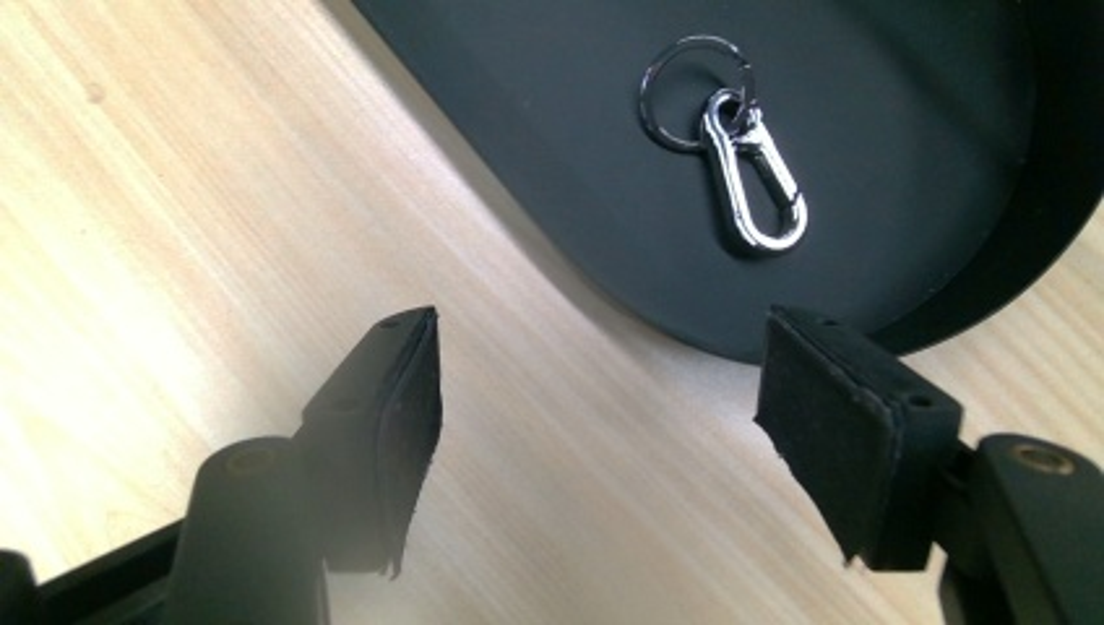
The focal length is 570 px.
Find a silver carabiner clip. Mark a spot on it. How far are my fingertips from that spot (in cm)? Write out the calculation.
Where the fingertips would meet: at (595, 345), depth ~ 11.2 cm
Silver carabiner clip: at (732, 128), depth ~ 16.1 cm
Ahead = object depth - fingertip depth = 16.1 - 11.2 = 4.9 cm
Right of the fingertips ~ 4.3 cm
Down from the fingertips ~ -5.9 cm
Distance = sqrt(ahead**2 + right**2 + down**2) = sqrt(4.9**2 + 4.3**2 + (-5.9)**2) = 8.8 cm
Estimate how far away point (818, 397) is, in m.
0.08
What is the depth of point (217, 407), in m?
0.17
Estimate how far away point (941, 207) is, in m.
0.16
